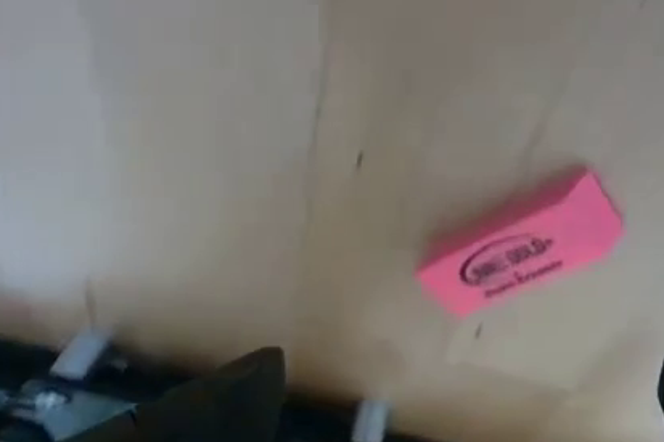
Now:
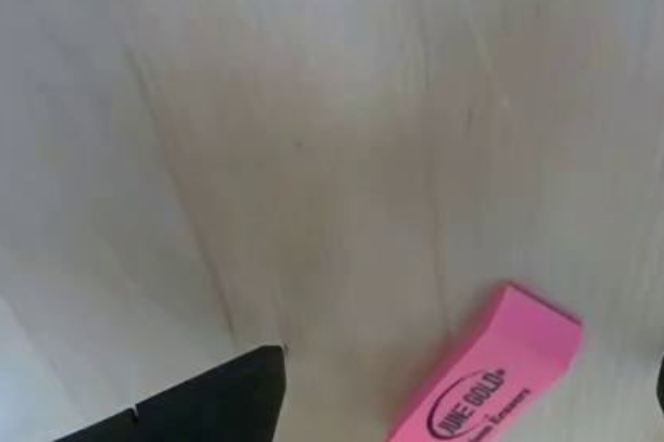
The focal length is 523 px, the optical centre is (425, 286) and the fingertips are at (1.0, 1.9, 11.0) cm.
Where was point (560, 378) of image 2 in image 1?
[592, 260]
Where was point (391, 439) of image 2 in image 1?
[421, 271]
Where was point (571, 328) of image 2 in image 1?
[615, 220]
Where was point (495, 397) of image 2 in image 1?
[531, 261]
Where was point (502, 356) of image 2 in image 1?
[558, 228]
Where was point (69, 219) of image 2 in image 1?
out of view
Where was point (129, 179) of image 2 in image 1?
out of view
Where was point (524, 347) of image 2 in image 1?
[581, 227]
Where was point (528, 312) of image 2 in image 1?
[594, 199]
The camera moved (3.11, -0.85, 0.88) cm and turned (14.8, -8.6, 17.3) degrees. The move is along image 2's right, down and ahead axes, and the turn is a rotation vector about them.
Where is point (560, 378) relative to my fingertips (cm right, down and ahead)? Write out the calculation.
Match in image 1: (592, 260)
Lens distortion: small
With the camera's turn undone = (592, 260) rotated by (-14.8, 8.6, -17.3) degrees = (689, 332)
Parallax in x = 689 - 560 = 129 px
Pixels from centre = 689 - 425 = 264 px
Depth = (focal length · move right - pixels from centre · move ahead) / parallax = (523 · 3.11 - 264 · 0.88) / 129 = (1626.53 - 232.32) / 129 = 1394.21 / 129 = 10.8 cm
Right of the camera = (x - centre x) · depth / focal length = (560 - 425) · 10.8 / 523 = 2.8 cm
Down from the camera = (y - centre y) · depth / focal length = (378 - 286) · 10.8 / 523 = 1.9 cm
From the fingertips = (right, down, depth) - fingertips = (2.8, 1.9, 10.8) - (1.0, 1.9, 11.0) = (1.8, 0.0, -0.2) cm
Would closing now pinch that exact spot? yes
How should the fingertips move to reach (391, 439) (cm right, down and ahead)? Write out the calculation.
Match in image 1: (421, 271)
Lens distortion: small
With the camera's turn undone = (421, 271) rotated by (-14.8, 8.6, -17.3) degrees = (517, 397)
Parallax in x = 517 - 391 = 126 px
Pixels from centre = 517 - 425 = 92 px
Depth = (focal length · move right - pixels from centre · move ahead) / parallax = (523 · 3.11 - 92 · 0.88) / 126 = (1626.53 - 80.96) / 126 = 1545.57 / 126 = 12.3 cm
Right of the camera = (x - centre x) · depth / focal length = (391 - 425) · 12.3 / 523 = -0.8 cm
Down from the camera = (y - centre y) · depth / focal length = (439 - 286) · 12.3 / 523 = 3.6 cm
From the fingertips = (right, down, depth) - fingertips = (-0.8, 3.6, 12.3) - (1.0, 1.9, 11.0) = (-1.8, 1.7, 1.3) cm
Would closing now pinch that exact spot? no
